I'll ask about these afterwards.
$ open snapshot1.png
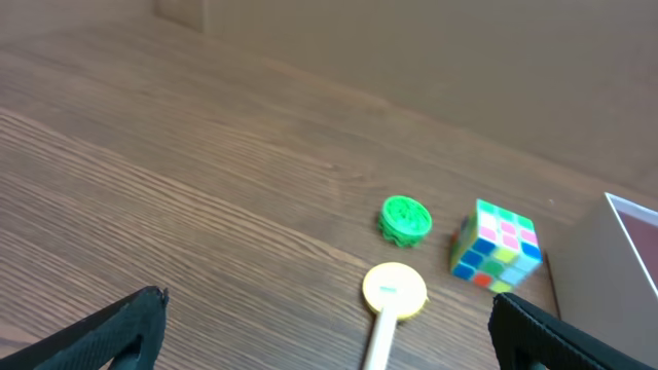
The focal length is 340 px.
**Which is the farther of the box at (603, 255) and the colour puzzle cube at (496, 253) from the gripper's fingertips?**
the box

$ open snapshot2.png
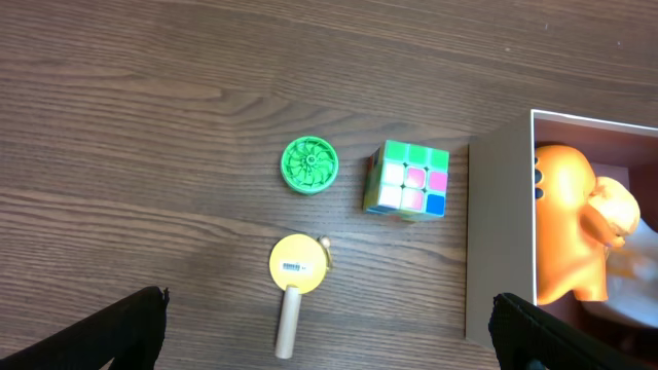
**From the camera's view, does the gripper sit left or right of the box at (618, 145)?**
left

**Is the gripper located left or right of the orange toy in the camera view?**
left

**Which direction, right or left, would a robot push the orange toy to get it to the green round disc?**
left

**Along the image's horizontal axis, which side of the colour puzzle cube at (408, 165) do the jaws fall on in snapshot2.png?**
left

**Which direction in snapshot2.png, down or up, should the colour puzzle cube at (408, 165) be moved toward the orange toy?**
down

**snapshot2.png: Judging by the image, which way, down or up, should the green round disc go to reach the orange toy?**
down

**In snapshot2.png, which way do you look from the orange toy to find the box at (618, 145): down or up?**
up

